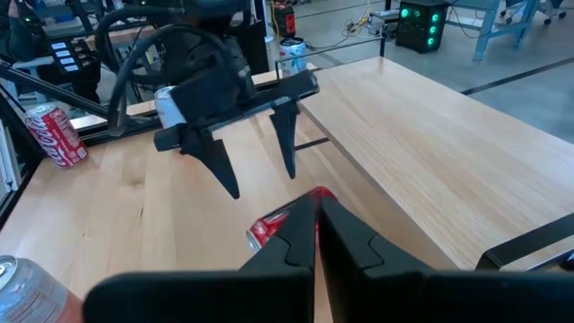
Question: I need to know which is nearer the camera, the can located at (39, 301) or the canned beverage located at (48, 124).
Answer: Looks like the can.

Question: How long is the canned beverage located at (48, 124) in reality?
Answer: It comes to about 127 millimetres.

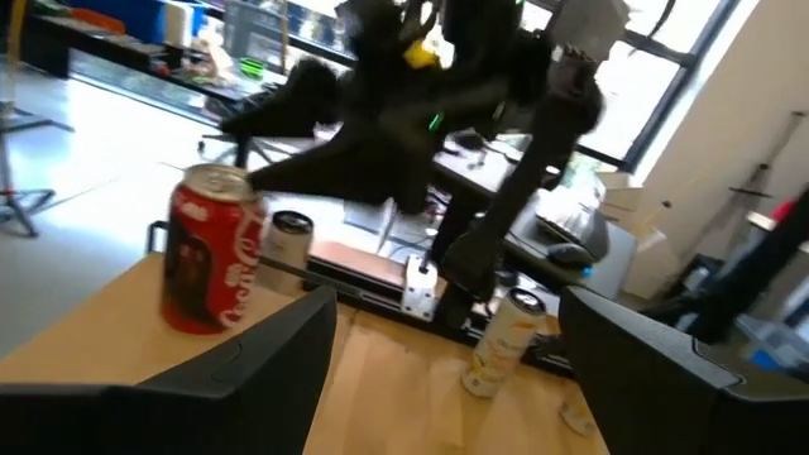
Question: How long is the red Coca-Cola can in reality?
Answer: It comes to about 125 millimetres.

